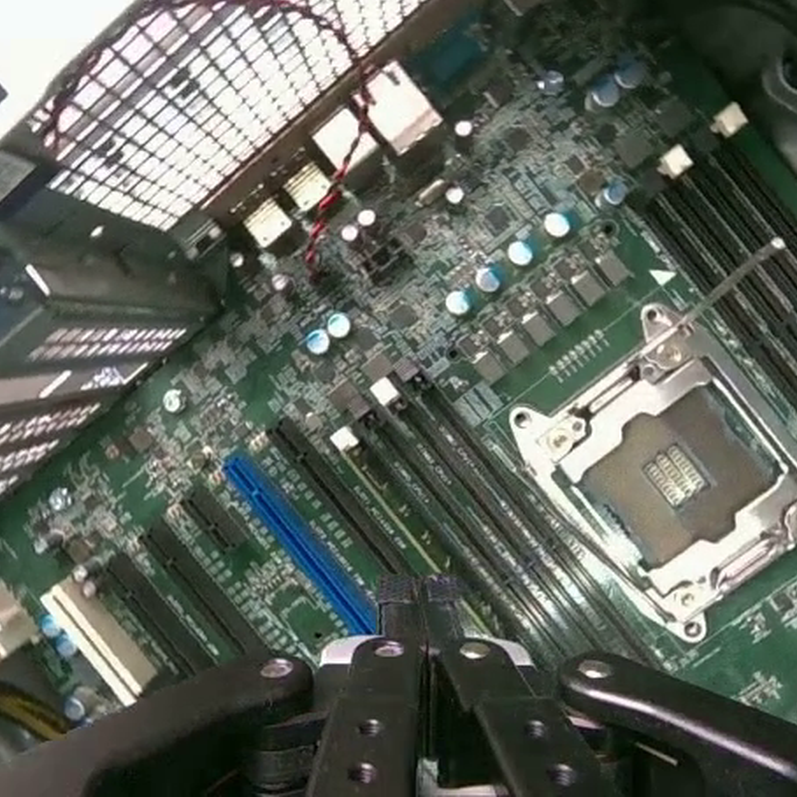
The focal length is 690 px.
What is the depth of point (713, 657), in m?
0.236
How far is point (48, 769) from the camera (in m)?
0.076
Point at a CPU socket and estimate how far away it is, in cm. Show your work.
Pixel: (669, 464)
Opposite edges: (603, 378), (756, 575)
Size in the image = √((756 − 603)² + (575 − 378)²) = 249 px
Physical size ≈ 8.3 cm
Distance from the camera = focal length × physical size ÷ size in the image = 690 × 8.3 ÷ 249 = 23.0 cm
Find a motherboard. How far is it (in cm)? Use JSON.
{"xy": [564, 402], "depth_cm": 23.5}
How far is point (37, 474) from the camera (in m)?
0.256
